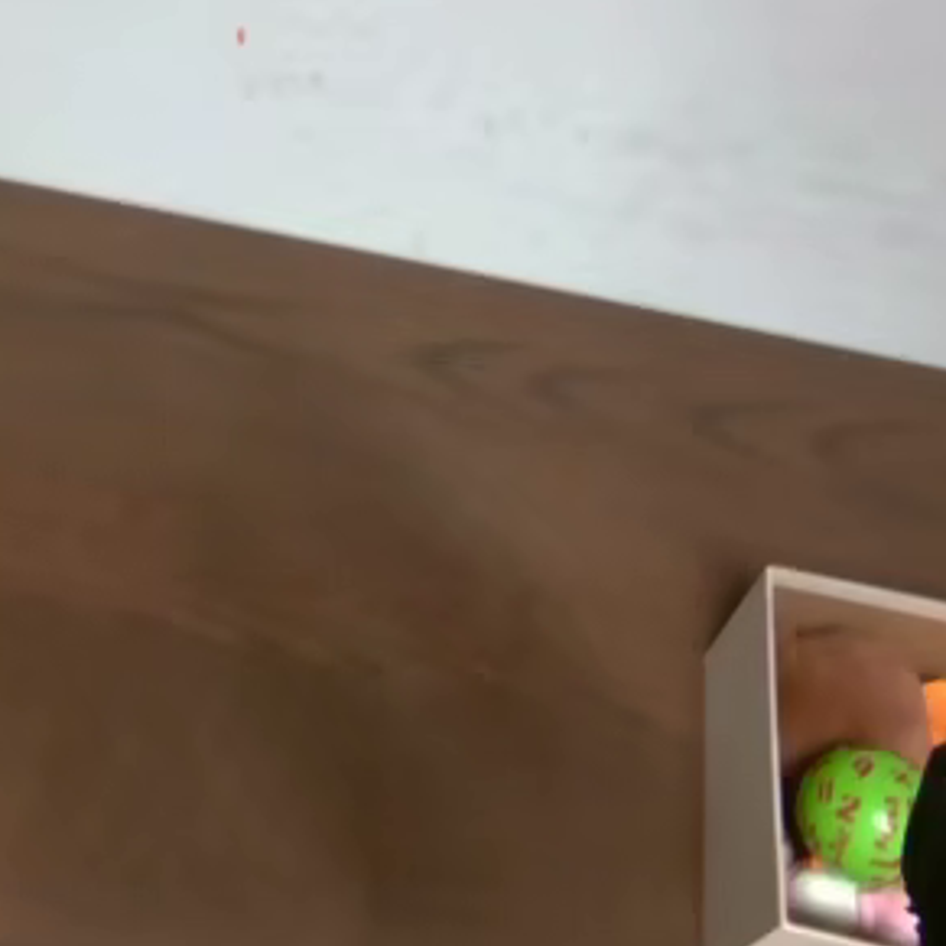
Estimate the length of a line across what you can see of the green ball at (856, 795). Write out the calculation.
True span ≈ 5.8 cm
Edge pixels: (840, 874), (866, 750)
Span in pixels = √((866 - 840)² + (874 - 750)²) = 127 px
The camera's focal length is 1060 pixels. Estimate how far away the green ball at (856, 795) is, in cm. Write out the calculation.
Distance from the camera = focal length · true span / span in pixels = 1060 · 5.8 / 127 = 48.4 cm
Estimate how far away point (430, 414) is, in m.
0.74
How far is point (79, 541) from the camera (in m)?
0.65
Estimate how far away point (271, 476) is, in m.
0.70
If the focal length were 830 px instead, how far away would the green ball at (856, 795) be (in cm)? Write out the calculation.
Distance from the camera = focal length · true span / span in pixels = 830 · 5.8 / 127 = 37.9 cm
